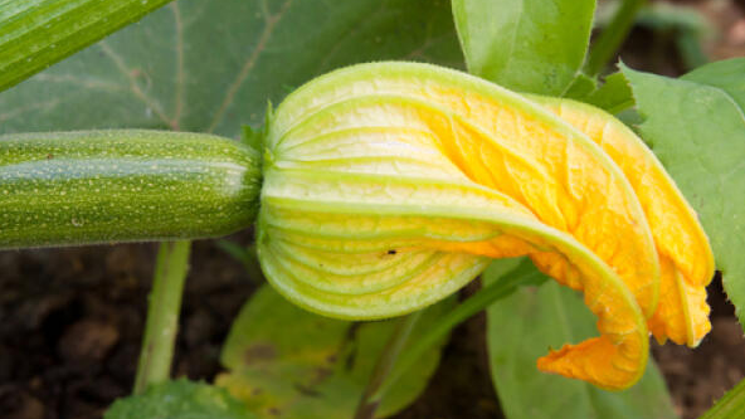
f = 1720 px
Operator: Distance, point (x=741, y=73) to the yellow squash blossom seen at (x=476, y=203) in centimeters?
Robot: 7.0 centimeters
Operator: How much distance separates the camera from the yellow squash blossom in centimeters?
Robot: 36.6 centimeters
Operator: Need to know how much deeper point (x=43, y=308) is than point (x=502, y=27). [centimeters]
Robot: 14.8 centimeters
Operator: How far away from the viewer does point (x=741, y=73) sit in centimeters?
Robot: 38.4 centimeters
